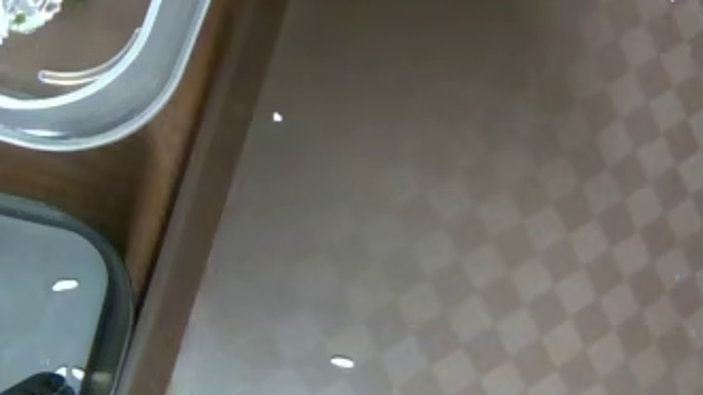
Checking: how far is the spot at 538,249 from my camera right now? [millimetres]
227 mm
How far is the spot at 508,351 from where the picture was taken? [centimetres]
22.6 cm
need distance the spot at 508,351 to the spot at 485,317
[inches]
0.6 in
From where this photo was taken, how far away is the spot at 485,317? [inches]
8.8 in
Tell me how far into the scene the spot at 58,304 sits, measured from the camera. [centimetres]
19.4 cm
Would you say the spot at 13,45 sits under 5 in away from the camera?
no
